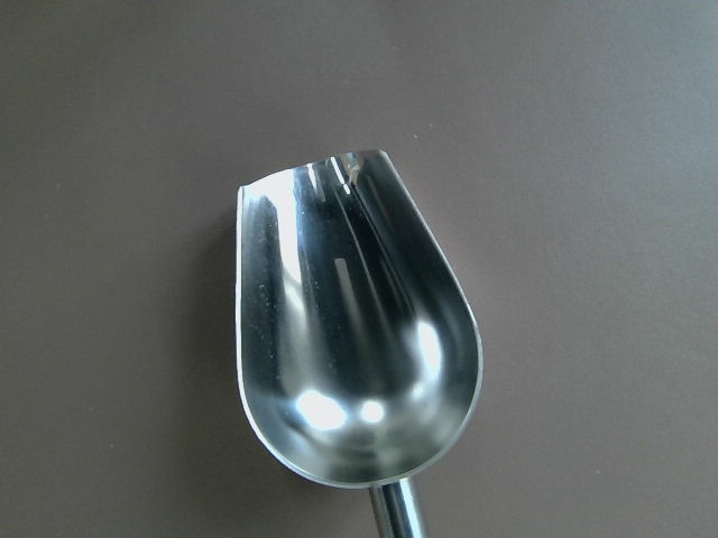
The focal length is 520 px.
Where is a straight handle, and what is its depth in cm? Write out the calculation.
Location: (395, 501)
Edges: (375, 517), (419, 506)
Apparent span = √((419 - 375)² + (517 - 506)²) = 45 px
Physical span ≈ 2.1 cm
Distance from the camera = focal length · physical span / apparent span = 520 · 2.1 / 45 = 24.3 cm
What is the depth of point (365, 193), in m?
0.230
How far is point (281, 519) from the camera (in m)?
0.243
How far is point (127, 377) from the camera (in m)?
0.255
